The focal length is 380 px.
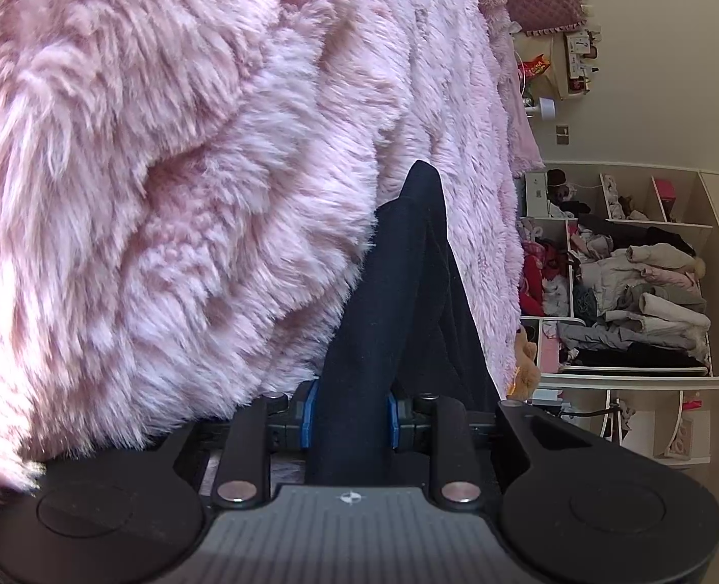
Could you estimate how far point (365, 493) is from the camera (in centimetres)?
6.1

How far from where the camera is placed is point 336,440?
0.329 ft

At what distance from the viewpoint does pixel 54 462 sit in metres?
0.06

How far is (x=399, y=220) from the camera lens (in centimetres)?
14.0

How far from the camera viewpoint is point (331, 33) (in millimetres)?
108

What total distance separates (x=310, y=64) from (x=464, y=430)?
110mm

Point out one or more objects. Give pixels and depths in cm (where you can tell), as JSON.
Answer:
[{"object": "dark navy cotton pants", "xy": [415, 307]}, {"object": "shaggy pink fur bedspread", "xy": [170, 179], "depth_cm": 7.7}]

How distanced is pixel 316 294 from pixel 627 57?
2639 millimetres

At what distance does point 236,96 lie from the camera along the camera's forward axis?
8.2 centimetres

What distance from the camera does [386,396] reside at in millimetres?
113

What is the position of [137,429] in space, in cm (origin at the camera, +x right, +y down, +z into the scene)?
(-5.3, 3.3, 7.6)

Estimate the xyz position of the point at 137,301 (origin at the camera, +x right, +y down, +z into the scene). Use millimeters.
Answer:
(-49, 2, 74)

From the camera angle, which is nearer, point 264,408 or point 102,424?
point 102,424

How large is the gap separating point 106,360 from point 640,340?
7.501 ft

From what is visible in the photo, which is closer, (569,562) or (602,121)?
(569,562)

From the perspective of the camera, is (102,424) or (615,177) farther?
(615,177)

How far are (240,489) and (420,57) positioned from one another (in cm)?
24.6

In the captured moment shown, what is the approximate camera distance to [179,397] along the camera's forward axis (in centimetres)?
8.6
